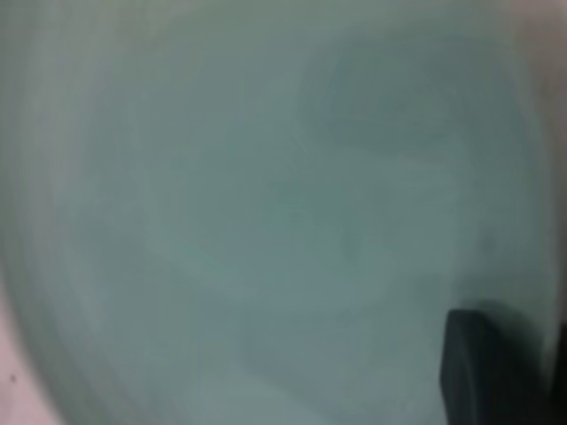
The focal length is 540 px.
**Find the depth of the surface at (512, 307).
A. 121 millimeters
B. 71 millimeters
C. 25 millimeters
D. 42 millimeters**
A

**distance from camera to the surface at (513, 326)?
A. 121 millimeters
B. 237 millimeters**
A

**How far away does the surface at (476, 349) sit from the point where this was shot?
A. 57 millimeters
B. 105 millimeters
C. 353 millimeters
D. 192 millimeters**
B

**Measured from the camera, is the surface at (512, 393) farther than the surface at (547, 318)?
A. Yes
B. No**
B

**I'd like the distance from the camera to the surface at (561, 357).
A. 107 millimeters
B. 217 millimeters**
A

